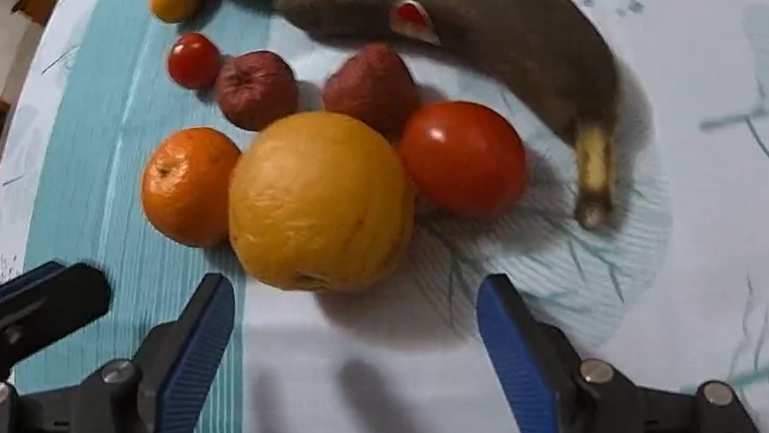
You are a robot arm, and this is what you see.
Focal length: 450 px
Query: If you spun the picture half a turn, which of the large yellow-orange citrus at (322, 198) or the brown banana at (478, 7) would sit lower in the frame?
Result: the brown banana
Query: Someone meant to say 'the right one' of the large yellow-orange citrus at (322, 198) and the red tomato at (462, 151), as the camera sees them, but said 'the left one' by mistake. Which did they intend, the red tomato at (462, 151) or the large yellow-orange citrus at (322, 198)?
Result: the red tomato
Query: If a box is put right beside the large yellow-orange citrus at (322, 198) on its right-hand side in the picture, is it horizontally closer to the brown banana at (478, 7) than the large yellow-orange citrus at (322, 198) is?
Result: yes
